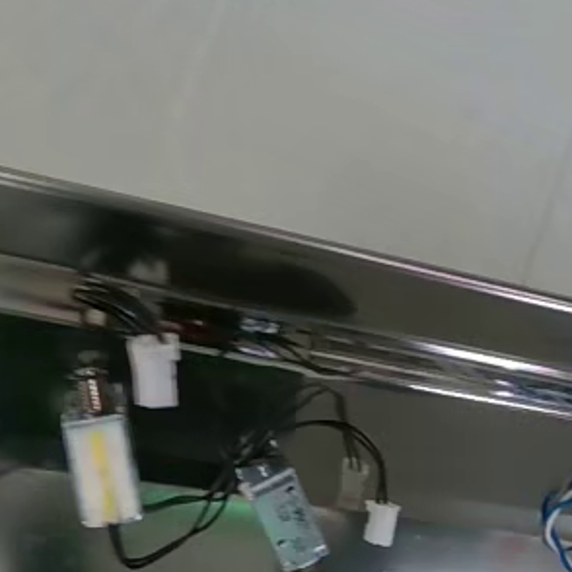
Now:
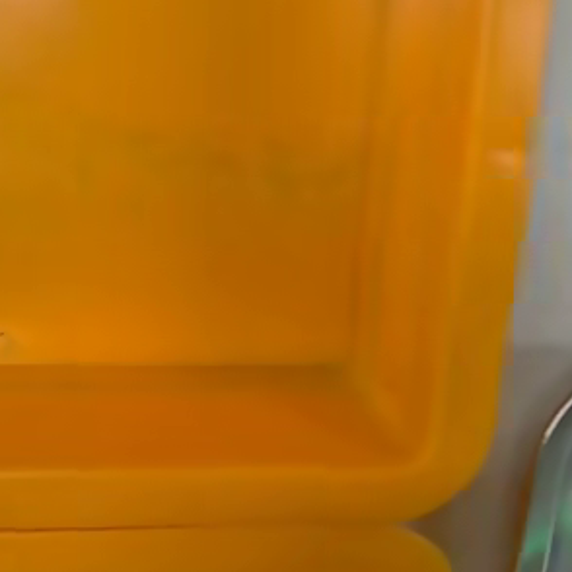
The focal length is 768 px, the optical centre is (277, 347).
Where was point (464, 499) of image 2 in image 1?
out of view
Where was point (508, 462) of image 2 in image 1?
out of view
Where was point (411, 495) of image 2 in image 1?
out of view
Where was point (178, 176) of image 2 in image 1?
out of view
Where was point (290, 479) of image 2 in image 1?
out of view
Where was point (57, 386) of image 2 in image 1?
out of view
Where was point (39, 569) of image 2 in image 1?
out of view
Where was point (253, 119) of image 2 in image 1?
out of view
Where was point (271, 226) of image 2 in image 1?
out of view
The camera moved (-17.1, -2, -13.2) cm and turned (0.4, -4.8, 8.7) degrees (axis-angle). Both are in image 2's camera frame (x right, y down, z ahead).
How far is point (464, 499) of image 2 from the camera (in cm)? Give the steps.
In image 1: out of view, so can't triangulate
Estimated depth ≈ 27.5 cm
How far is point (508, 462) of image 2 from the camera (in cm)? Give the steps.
In image 1: out of view, so can't triangulate
Estimated depth ≈ 27.4 cm
